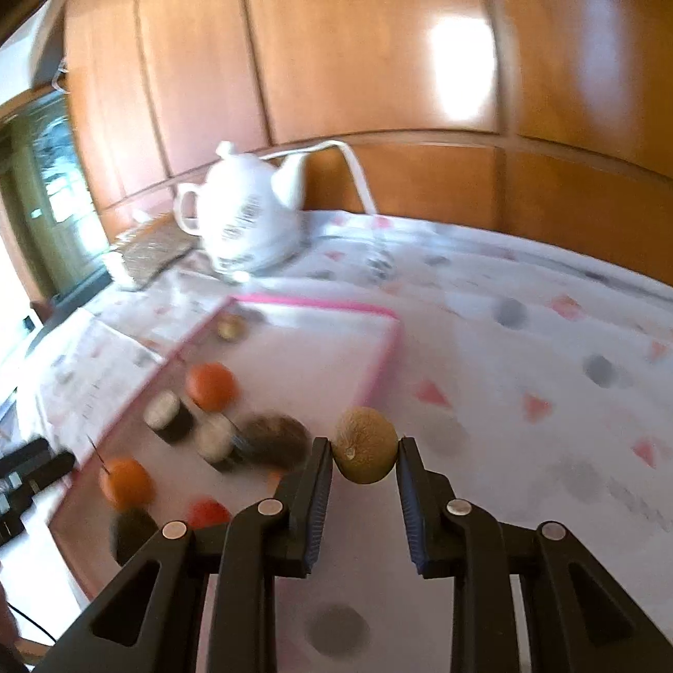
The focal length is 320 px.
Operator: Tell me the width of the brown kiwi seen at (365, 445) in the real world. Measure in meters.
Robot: I'd say 0.024m.
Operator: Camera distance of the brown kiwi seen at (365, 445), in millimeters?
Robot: I'd say 107mm.
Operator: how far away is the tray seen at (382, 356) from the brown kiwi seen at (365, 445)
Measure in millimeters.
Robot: The distance is about 120mm.
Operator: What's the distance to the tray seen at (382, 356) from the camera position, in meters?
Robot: 0.222m, roughly.
